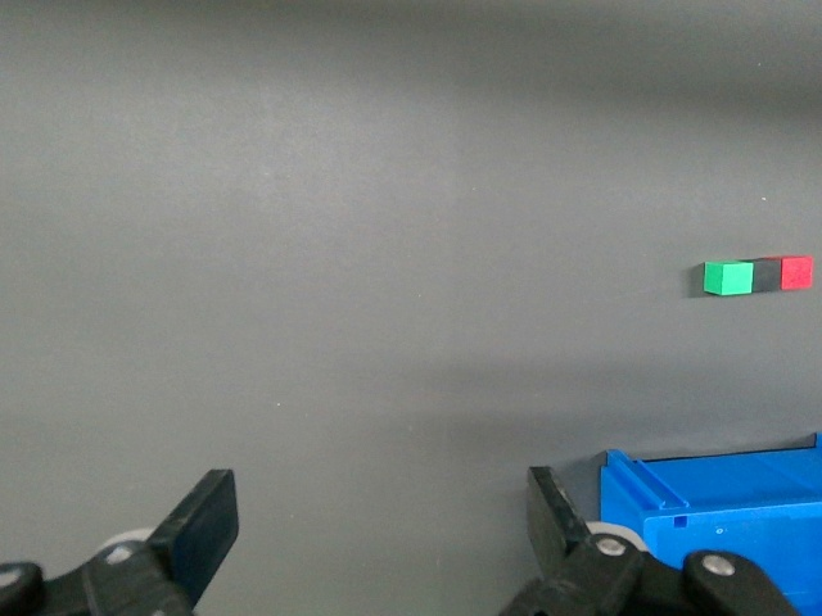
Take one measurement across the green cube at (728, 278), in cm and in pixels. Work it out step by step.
Physical size: about 3.8 cm
Edge pixels: (728, 261), (728, 294)
Size in pixels = 294 - 261 = 33 px
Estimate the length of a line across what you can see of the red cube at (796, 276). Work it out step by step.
Physical size: about 3.9 cm
Edge pixels: (796, 256), (796, 289)
Size in pixels = 289 - 256 = 33 px
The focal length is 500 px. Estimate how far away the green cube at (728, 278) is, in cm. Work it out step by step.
Depth = focal length * physical size / size in pixels = 500 * 3.8 / 33 = 57.6 cm
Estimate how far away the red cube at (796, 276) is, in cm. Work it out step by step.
Depth = focal length * physical size / size in pixels = 500 * 3.9 / 33 = 59.1 cm
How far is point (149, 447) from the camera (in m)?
0.59
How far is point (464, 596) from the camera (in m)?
0.64
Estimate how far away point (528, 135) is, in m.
0.56
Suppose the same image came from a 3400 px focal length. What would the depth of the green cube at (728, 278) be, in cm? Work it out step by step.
Depth = focal length * physical size / size in pixels = 3400 * 3.8 / 33 = 391.5 cm
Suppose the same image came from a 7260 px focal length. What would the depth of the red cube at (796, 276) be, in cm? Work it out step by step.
Depth = focal length * physical size / size in pixels = 7260 * 3.9 / 33 = 858.0 cm
